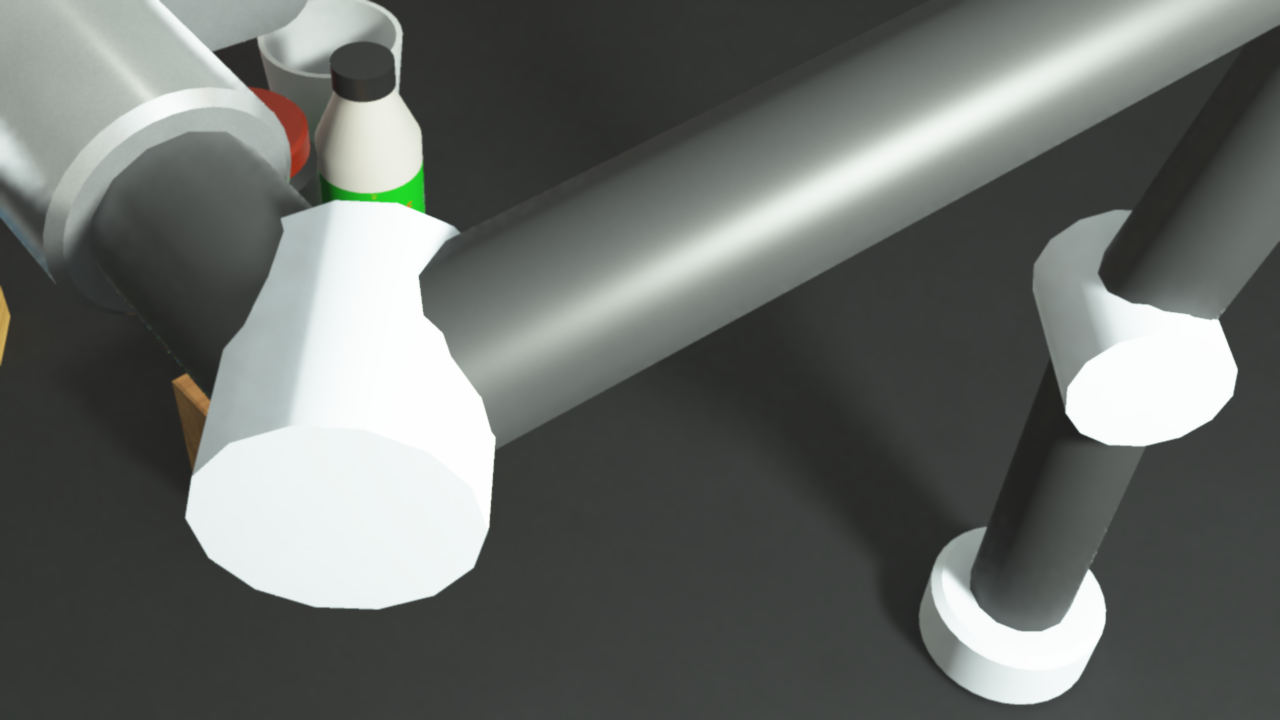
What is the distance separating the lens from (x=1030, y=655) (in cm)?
64.2

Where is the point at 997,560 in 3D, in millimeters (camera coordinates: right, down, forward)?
(147, 83, 633)

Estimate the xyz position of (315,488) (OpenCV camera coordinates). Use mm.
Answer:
(-61, 24, 289)

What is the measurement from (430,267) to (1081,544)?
14.88 inches

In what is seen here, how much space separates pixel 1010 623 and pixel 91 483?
420 mm

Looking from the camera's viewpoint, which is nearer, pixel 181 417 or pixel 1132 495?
pixel 181 417

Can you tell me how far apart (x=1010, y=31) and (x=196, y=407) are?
436 millimetres

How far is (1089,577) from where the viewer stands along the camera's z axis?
67.2 centimetres

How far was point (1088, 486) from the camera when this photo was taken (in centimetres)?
58.0

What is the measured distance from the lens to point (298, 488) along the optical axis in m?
0.288

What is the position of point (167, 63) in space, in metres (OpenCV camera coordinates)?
(-0.104, -0.065, 0.338)

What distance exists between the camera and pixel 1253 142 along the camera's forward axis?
1.541 ft

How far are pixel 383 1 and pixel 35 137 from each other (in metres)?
0.701

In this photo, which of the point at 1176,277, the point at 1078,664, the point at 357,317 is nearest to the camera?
the point at 357,317

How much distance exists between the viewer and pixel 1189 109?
3.215ft

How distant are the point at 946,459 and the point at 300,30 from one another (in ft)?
1.320

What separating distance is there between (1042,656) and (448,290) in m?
0.418

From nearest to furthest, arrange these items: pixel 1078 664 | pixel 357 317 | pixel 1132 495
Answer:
pixel 357 317, pixel 1078 664, pixel 1132 495

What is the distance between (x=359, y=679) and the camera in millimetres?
653

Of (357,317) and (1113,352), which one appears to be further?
(1113,352)

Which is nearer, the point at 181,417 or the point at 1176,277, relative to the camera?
the point at 1176,277

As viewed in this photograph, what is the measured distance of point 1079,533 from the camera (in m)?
0.601

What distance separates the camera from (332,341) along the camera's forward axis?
29.1 cm
